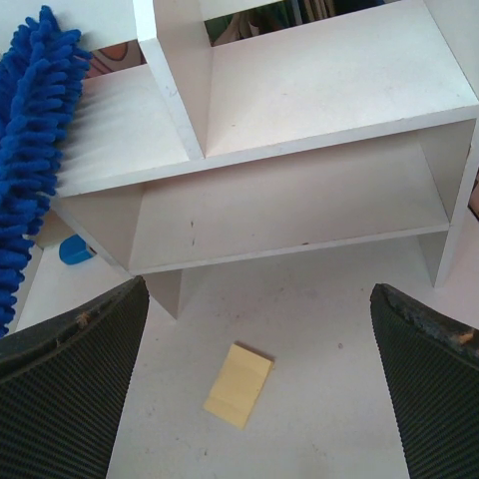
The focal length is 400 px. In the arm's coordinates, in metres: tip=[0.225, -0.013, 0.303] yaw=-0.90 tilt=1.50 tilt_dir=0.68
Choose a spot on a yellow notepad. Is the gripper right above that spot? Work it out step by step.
Yellow notepad: pixel (245, 369)
Going straight down, the gripper lands at: (333, 435)
Error right in the image ≈ -0.089 m
Error up in the image ≈ 0.068 m
Image right, in the arm's axes = (cos(yaw), sin(yaw)) = (cos(-0.90), sin(-0.90)) = (0.622, -0.783)
Image up, in the arm's axes = (-sin(yaw), cos(yaw)) = (0.783, 0.622)
Move = error right · image right + error up · image up = -0.089 · (0.622, -0.783) + 0.068 · (0.783, 0.622) = (-0.002, 0.112) m
New position = tip + move = (0.225, -0.013) + (-0.002, 0.112) = (0.223, 0.099) m
Distance to move = √((-0.002)² + 0.112²) = 0.112 m
Lined up (within 0.02 m)? 0.112 ≥ 0.02, so no
